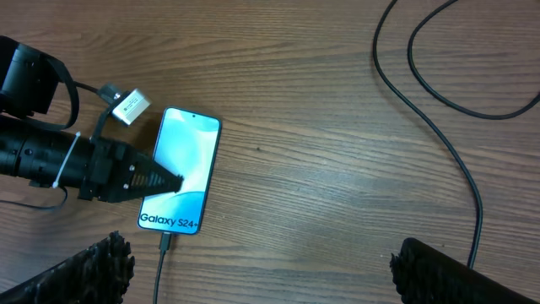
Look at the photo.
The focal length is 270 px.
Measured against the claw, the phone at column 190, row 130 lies left.
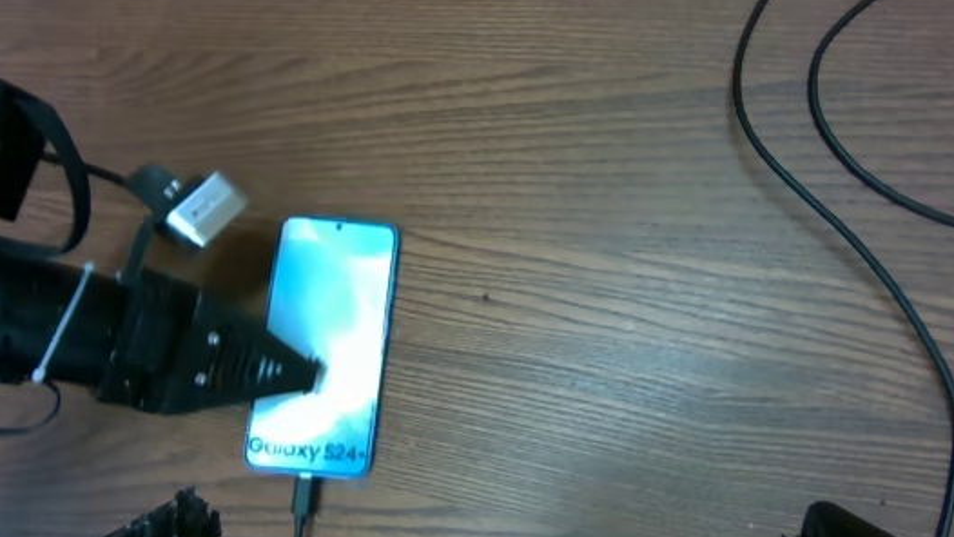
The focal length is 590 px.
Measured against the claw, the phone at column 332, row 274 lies left.
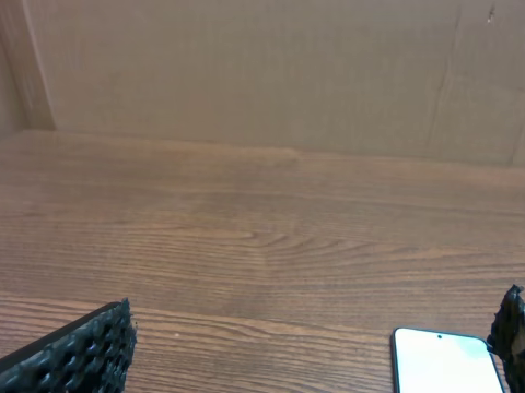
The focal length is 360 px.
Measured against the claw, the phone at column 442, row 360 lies right.
